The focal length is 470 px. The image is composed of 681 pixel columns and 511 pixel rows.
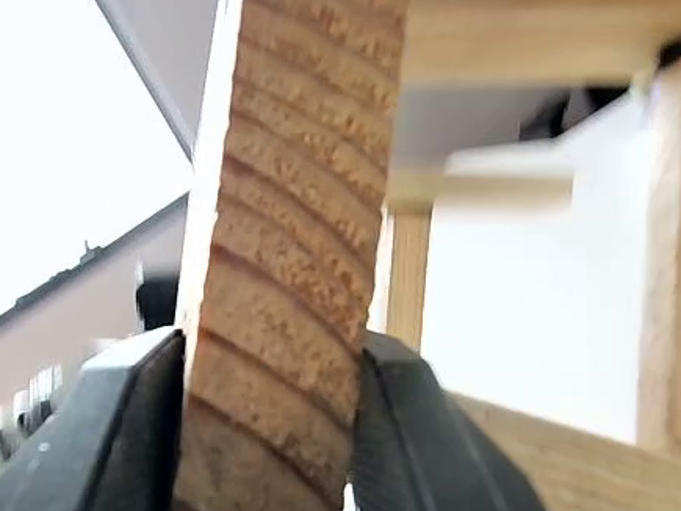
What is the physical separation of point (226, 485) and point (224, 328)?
0.025m

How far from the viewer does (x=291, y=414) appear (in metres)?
0.074

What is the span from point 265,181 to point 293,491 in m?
0.052

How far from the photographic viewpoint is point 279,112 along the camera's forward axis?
88 millimetres

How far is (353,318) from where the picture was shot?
0.080 m

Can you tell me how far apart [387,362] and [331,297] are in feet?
0.048

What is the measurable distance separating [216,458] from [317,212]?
1.75 inches

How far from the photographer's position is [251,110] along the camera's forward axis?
8.7cm

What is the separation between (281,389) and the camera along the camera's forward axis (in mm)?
74

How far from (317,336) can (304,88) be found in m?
0.045

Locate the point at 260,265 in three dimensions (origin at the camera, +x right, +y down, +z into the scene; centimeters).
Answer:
(-1.4, 0.2, 7.9)

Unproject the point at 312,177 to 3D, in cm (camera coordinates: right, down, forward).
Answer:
(-0.5, -1.4, 8.6)

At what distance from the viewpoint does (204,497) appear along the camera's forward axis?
6.8 cm

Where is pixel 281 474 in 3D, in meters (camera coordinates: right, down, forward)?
(-0.009, 0.035, 0.072)

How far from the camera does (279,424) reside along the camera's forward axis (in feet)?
0.240

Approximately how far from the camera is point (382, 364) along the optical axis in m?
0.074

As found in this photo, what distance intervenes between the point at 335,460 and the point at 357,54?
0.073 m

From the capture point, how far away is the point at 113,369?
0.225 ft
